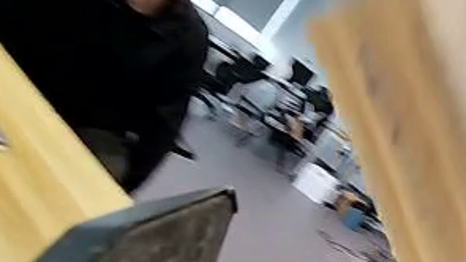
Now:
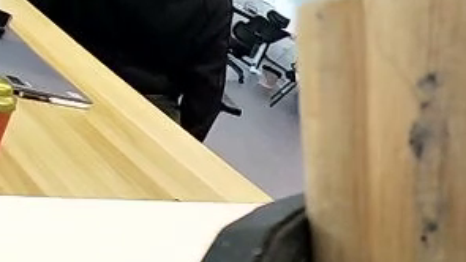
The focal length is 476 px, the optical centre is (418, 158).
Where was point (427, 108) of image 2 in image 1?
moved
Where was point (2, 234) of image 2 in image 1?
out of view
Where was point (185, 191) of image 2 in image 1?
hidden
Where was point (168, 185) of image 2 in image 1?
hidden
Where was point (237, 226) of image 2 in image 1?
on the gripper
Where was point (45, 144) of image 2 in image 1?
out of view
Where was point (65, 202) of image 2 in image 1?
out of view
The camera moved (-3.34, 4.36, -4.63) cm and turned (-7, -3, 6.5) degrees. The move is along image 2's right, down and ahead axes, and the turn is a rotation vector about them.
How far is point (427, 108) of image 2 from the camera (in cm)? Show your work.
Match in image 1: it moved, so can't triangulate
Depth by eye: about 7.3 cm
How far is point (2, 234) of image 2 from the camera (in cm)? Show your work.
Match in image 1: out of view, so can't triangulate
Depth by eye: about 36.7 cm
